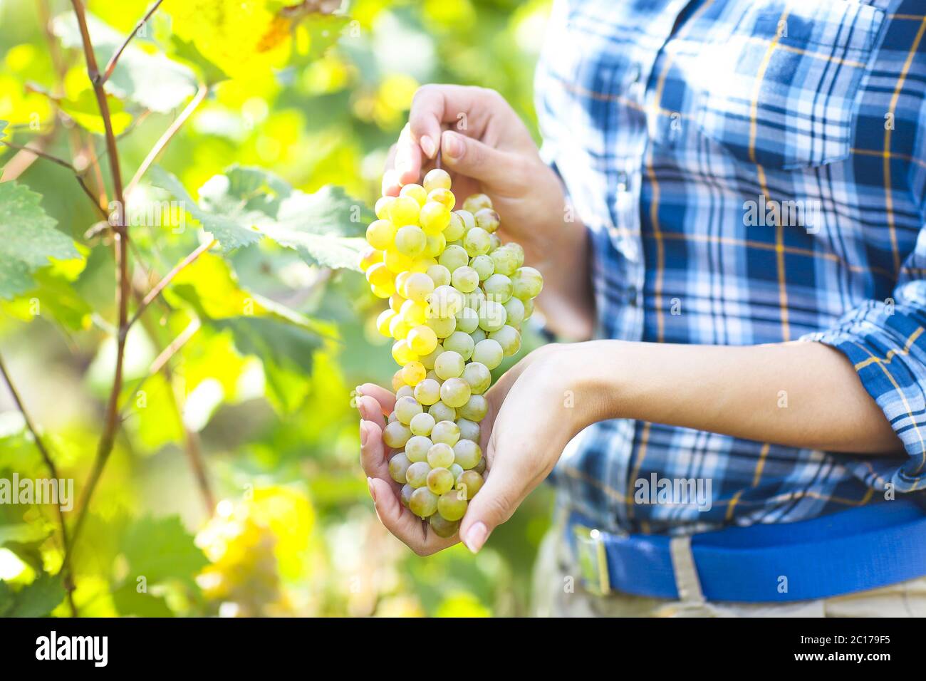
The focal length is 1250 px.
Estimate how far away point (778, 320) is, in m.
0.770
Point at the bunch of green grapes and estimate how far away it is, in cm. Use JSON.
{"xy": [444, 335], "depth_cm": 66.4}
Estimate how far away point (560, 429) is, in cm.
64.3
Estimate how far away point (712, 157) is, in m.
0.767
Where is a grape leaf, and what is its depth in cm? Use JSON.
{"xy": [276, 214], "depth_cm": 74.6}
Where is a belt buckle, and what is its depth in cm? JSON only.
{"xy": [592, 560], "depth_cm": 82.7}
